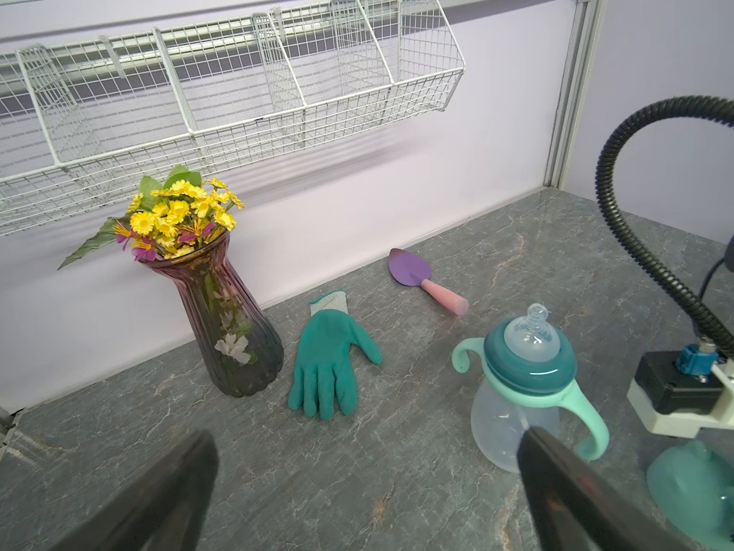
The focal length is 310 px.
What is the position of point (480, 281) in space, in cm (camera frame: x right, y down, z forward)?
(19.8, 0.9, 54.2)

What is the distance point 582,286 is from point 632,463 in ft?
0.854

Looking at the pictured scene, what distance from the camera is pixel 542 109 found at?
2.317 feet

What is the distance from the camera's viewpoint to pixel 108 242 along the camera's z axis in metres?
0.320

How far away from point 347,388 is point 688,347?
317mm

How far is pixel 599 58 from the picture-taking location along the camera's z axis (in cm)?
64.1

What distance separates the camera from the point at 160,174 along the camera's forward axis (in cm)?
31.4

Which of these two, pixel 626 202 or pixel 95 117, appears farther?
pixel 626 202

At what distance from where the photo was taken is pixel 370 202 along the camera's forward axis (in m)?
0.610

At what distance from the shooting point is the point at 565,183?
777 mm

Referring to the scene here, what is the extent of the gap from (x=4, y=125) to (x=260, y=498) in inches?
19.38

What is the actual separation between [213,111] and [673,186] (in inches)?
31.59

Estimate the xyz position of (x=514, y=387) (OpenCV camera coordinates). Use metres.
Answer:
(0.114, 0.081, 0.243)

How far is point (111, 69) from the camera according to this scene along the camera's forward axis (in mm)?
359

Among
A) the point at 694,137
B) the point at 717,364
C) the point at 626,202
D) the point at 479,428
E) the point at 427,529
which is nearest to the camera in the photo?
the point at 717,364

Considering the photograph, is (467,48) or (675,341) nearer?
(675,341)

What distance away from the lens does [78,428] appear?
0.418 metres

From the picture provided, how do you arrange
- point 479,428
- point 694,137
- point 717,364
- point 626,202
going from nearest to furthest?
point 717,364 → point 479,428 → point 694,137 → point 626,202

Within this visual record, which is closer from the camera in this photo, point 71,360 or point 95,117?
point 95,117

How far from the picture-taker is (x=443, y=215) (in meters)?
0.706

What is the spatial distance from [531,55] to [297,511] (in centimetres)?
82.4

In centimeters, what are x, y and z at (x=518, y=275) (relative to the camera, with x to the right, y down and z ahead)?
(26.1, 0.0, 54.1)

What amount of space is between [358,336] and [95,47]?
45.3 cm
